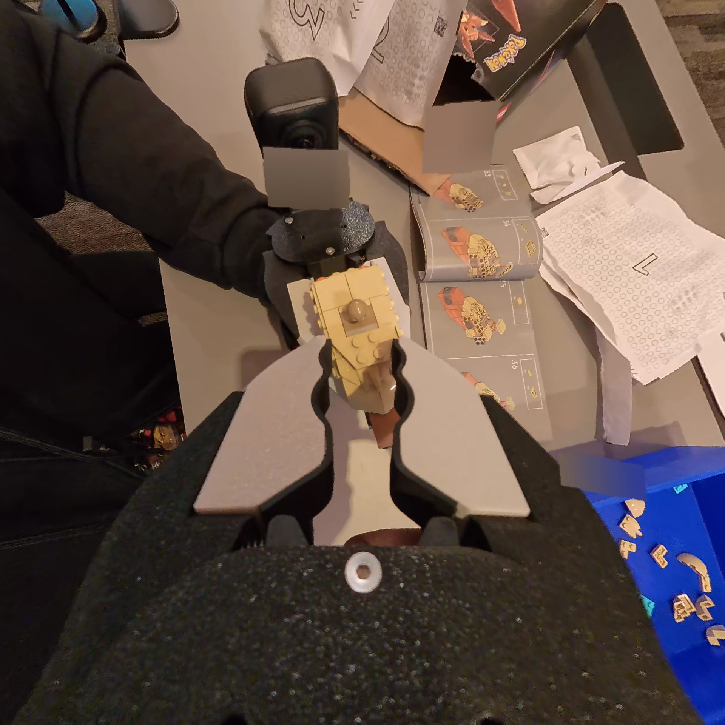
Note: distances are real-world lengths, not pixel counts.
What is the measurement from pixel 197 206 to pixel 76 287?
11.5cm

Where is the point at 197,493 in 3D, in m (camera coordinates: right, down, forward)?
(-0.035, 0.028, 0.065)

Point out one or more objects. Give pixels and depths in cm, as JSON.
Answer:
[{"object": "model", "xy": [353, 290], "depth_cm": 15.0}, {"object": "blue bin", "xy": [667, 569], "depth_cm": 31.4}, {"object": "open instruction booklet", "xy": [482, 294], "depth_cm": 34.4}, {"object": "grey table", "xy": [204, 313], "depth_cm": 31.0}]

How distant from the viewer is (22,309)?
0.195 m

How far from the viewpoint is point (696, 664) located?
0.290m

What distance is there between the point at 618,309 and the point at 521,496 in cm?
37.4

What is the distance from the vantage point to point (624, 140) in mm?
414

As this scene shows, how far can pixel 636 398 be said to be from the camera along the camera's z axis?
0.348 metres

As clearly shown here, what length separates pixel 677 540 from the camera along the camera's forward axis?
32.1 cm

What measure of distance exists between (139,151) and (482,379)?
0.373 meters

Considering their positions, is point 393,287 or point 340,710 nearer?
point 340,710

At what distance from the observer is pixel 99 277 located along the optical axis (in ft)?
1.265

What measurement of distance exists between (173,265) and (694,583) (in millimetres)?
621

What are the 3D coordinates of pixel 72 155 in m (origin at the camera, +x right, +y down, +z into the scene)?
(-0.234, -0.167, 0.246)

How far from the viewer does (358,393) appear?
0.152 metres

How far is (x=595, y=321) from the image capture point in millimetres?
335

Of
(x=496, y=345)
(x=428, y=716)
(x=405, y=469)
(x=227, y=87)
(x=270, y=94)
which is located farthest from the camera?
(x=227, y=87)

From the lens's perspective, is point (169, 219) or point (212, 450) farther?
point (169, 219)
